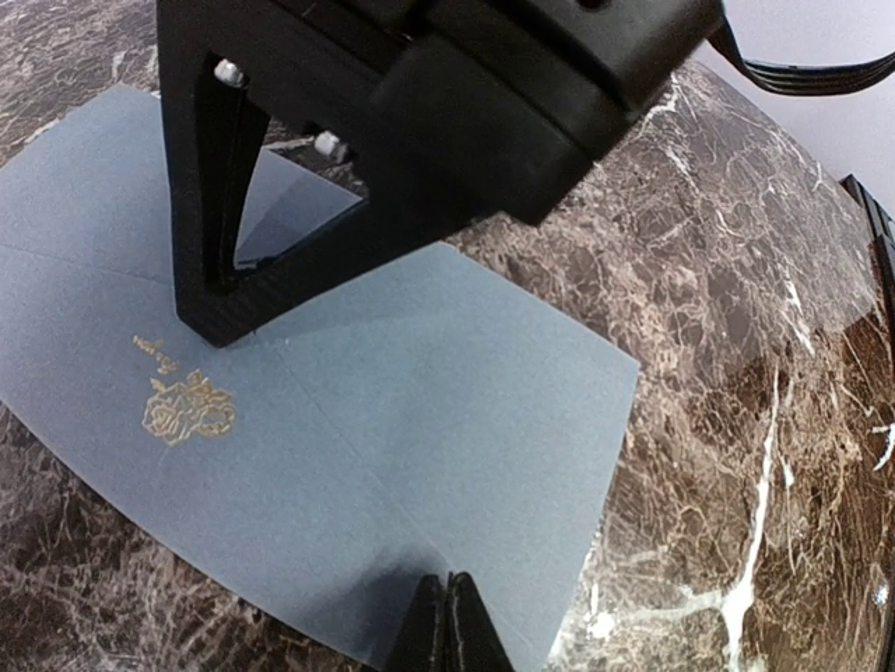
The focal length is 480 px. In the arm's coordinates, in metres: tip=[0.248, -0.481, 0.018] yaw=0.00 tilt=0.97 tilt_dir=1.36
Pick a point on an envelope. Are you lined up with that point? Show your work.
Envelope: at (421, 423)
Going straight down, the gripper lands at: (439, 592)
Offset right in the picture: about -0.004 m
Offset up in the picture: about 0.040 m
Picture right, in the arm's axes = (cos(yaw), sin(yaw)) = (cos(0.00), sin(0.00)) = (1.000, 0.000)
Picture up, in the arm's axes = (-sin(yaw), cos(yaw)) = (0.000, 1.000)
Move = offset right * picture right + offset up * picture up = -0.004 * (1.000, 0.000) + 0.040 * (0.000, 1.000) = (-0.004, 0.040) m
Target = tip + move = (0.248, -0.481) + (-0.004, 0.040) = (0.244, -0.441) m
Distance to move = sqrt((-0.004)^2 + 0.040^2) = 0.040 m
Lined up (within 0.02 m)? 0.040 >= 0.02, so no
